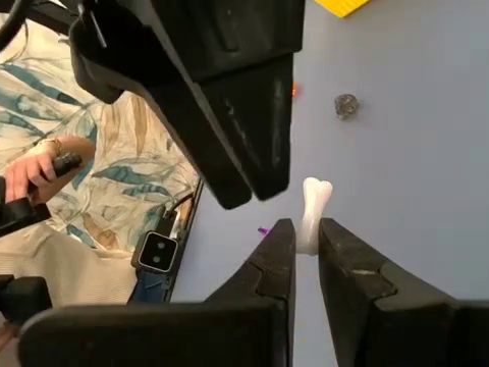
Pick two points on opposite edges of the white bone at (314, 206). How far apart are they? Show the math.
Real size ≈ 2.4 cm
Edge pixels: (306, 253), (319, 179)
Apparent size = √((319 - 306)² + (253 - 179)²) = 75 px
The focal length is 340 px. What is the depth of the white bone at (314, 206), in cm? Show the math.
Depth = focal length × real size / apparent size = 340 × 2.4 / 75 = 10.9 cm
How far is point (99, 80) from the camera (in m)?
0.130
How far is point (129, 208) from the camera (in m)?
2.076
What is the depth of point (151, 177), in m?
2.093
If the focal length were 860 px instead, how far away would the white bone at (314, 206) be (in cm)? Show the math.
Depth = focal length × real size / apparent size = 860 × 2.4 / 75 = 27.5 cm
